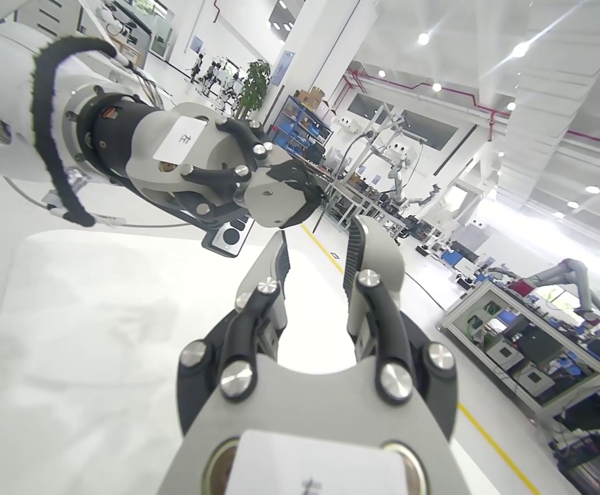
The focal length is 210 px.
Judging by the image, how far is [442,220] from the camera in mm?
6034

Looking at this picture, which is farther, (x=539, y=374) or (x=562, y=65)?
(x=562, y=65)

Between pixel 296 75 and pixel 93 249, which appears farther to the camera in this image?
pixel 296 75

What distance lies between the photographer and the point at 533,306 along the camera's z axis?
260.2 centimetres

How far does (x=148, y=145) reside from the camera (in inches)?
5.37

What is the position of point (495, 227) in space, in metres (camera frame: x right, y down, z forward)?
(4.718, -0.107, 5.541)

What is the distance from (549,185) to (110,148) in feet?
23.436

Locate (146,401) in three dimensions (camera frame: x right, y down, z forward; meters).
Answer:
(-0.187, 0.185, 0.227)

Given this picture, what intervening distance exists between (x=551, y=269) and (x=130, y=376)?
4006 mm

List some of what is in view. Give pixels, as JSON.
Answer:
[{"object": "hanging zip tie", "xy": [320, 216]}]

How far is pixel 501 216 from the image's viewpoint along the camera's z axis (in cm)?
553.2

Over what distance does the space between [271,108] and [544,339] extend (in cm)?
612.4

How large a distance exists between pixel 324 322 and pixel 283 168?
1.543ft

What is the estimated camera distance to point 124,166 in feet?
0.470

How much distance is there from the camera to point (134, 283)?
0.322 metres

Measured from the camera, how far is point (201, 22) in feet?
16.887

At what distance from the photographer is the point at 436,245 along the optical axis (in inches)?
253.40

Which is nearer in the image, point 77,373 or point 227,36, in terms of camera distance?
point 77,373
